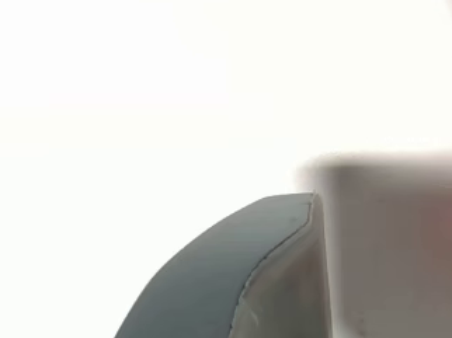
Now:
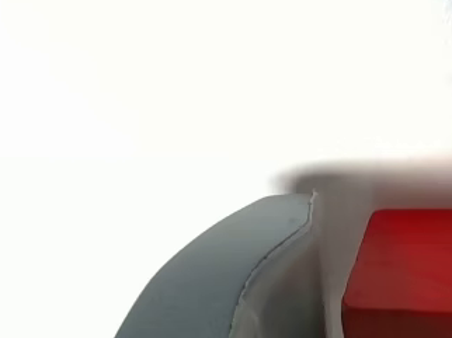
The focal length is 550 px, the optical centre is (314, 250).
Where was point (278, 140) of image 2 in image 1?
[384, 104]
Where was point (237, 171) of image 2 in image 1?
[339, 135]
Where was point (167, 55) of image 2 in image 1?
[284, 17]
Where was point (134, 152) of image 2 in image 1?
[235, 114]
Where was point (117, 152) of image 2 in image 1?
[217, 114]
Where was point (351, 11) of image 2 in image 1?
out of view
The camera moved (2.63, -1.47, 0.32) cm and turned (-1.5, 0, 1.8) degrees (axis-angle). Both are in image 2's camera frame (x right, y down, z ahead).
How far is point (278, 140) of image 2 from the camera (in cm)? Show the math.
Same point in image 1: (384, 104)
Lens distortion: small
Without the rotation = (384, 104) rotated by (1.5, 0, -1.8) degrees = (380, 86)
Disparity in x = 380 - 278 = 102 px
Pixels from centre = 380 - 314 = 66 px
Depth = (focal length * move right - pixels from centre * move ahead) / disparity = (550 * 2.63 - 66 * 0.32) / 102 = (1446.5 - 21.12) / 102 = 1425.38 / 102 = 14.0 cm
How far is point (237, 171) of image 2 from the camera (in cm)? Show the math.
Same point in image 1: (339, 135)
Lens distortion: small
Without the rotation = (339, 135) rotated by (1.5, 0, -1.8) degrees = (335, 119)
Disparity in x = 335 - 237 = 98 px
Pixels from centre = 335 - 314 = 21 px
Depth = (focal length * move right - pixels from centre * move ahead) / disparity = (550 * 2.63 - 21 * 0.32) / 98 = (1446.5 - 6.72) / 98 = 1439.78 / 98 = 14.7 cm
